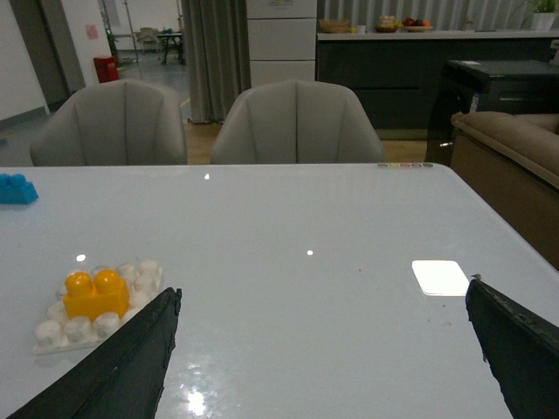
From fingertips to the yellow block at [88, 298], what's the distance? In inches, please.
15.0
